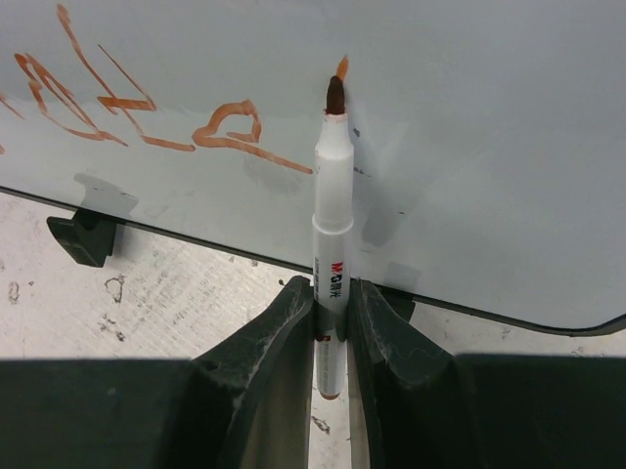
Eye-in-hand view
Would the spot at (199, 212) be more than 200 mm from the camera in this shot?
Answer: Nope
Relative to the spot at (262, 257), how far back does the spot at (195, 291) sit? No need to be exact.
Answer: 32 mm farther.
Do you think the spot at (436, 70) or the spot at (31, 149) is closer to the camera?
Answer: The nearer one is the spot at (436, 70).
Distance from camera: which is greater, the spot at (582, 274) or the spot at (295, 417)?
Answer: The spot at (582, 274) is further.
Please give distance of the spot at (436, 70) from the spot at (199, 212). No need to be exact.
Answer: It's about 108 mm.
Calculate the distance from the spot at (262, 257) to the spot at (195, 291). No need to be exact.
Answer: The distance is about 52 mm.
